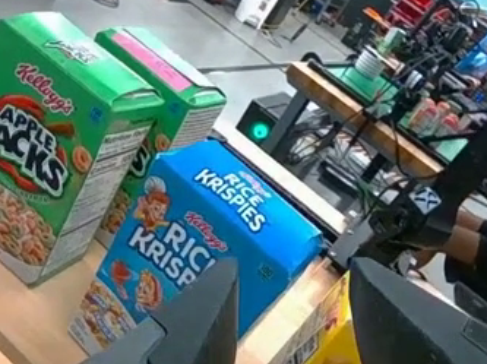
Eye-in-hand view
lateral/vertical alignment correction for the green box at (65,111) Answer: 99 millimetres to the left, then 19 millimetres up
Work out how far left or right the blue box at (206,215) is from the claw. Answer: 31 millimetres to the left
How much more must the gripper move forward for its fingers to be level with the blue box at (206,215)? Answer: 82 millimetres
